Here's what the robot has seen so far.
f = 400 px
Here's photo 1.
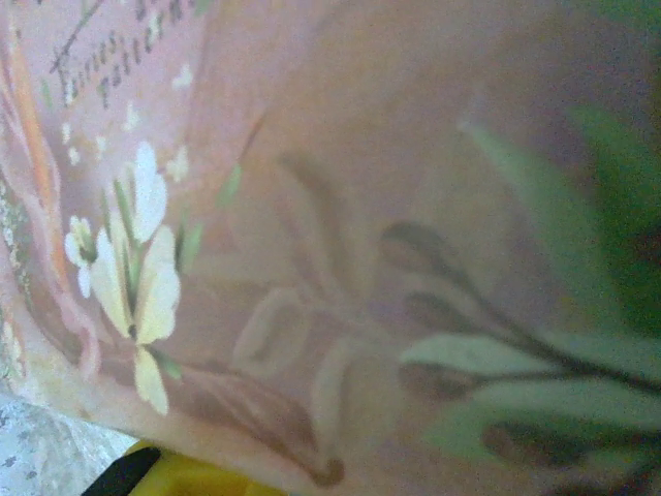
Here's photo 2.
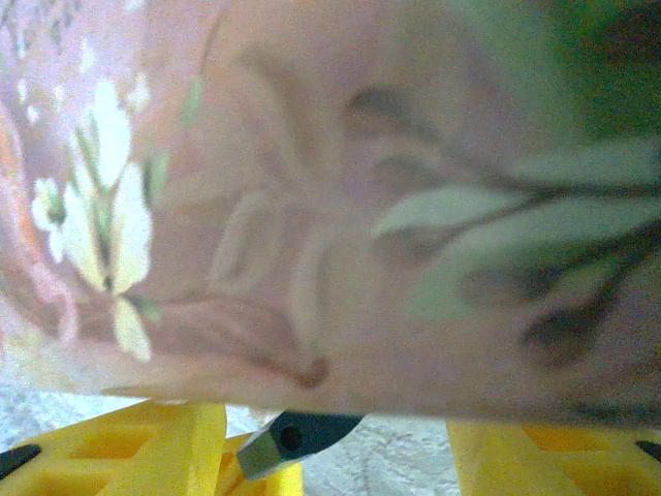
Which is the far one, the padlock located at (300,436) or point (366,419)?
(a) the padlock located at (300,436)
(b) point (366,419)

b

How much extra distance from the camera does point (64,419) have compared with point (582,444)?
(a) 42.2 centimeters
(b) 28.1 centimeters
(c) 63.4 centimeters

b

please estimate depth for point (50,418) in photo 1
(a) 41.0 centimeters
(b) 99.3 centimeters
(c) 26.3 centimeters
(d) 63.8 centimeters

a

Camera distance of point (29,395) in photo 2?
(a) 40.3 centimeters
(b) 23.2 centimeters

a

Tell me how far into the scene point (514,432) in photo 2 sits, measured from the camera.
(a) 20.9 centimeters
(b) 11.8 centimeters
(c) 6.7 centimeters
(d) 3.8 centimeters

c

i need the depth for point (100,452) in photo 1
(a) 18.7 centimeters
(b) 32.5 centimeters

b

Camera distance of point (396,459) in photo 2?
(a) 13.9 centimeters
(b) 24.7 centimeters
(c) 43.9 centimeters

a

